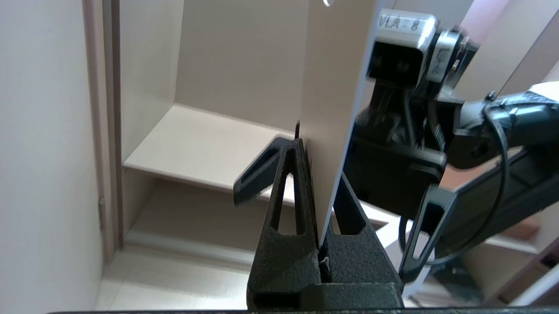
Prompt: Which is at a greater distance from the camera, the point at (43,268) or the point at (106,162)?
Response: The point at (106,162)

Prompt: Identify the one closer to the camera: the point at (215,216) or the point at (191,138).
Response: The point at (191,138)

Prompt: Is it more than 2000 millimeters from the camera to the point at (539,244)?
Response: No

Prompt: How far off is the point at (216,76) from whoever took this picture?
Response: 1080 millimeters

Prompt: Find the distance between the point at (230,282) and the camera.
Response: 1032 millimeters

